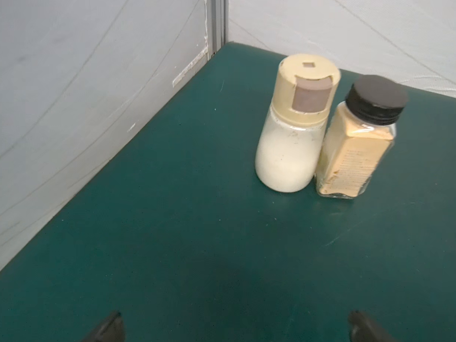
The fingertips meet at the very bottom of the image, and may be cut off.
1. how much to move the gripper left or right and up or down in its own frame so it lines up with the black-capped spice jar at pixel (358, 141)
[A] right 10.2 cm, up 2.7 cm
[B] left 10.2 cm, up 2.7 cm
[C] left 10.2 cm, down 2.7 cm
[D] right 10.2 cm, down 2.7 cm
A
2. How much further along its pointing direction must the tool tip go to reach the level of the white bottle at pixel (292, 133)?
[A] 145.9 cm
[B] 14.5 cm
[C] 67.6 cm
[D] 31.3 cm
B
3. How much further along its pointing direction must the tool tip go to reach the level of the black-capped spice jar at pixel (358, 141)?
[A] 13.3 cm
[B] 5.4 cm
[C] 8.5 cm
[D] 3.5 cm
A
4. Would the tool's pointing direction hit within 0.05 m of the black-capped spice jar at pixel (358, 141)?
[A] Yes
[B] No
B
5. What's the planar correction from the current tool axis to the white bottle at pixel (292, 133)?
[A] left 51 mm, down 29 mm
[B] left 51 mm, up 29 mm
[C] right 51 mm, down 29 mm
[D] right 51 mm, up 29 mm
D
